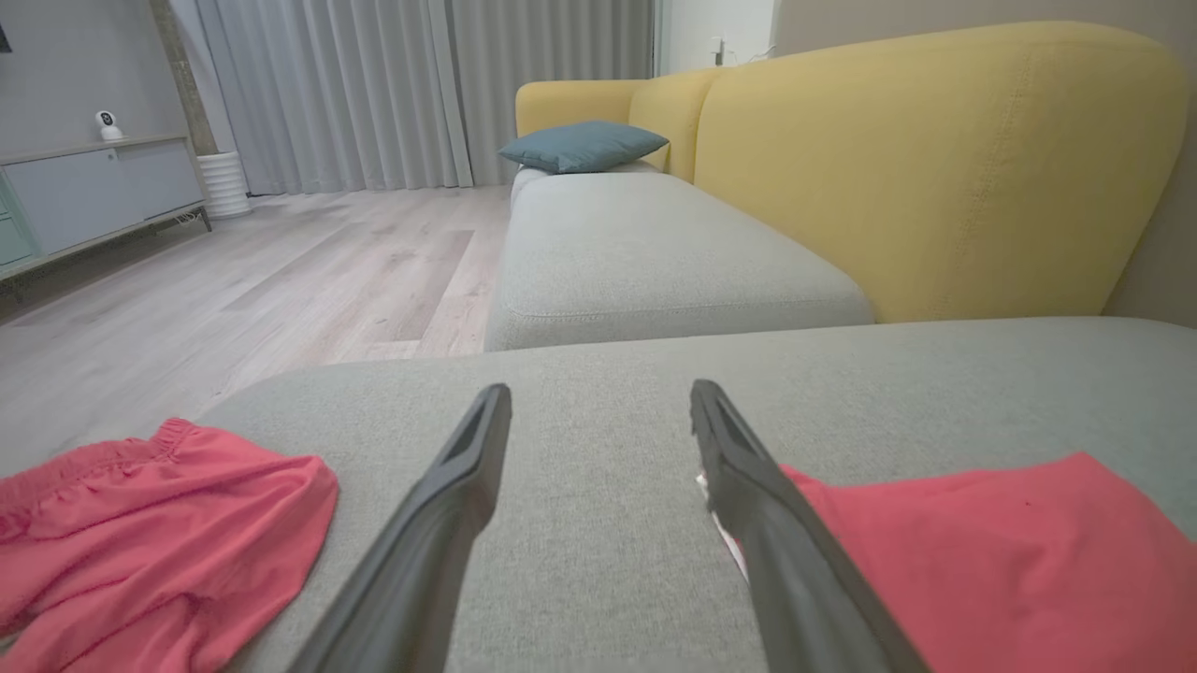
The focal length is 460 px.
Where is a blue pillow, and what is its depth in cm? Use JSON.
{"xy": [592, 146], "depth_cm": 159.7}
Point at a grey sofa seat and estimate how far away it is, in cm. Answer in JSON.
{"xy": [604, 582], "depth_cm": 21.6}
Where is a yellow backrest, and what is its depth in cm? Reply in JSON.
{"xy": [954, 155], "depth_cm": 55.8}
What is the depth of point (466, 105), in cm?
330.6
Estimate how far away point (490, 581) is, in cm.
21.9
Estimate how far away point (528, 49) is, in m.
3.184
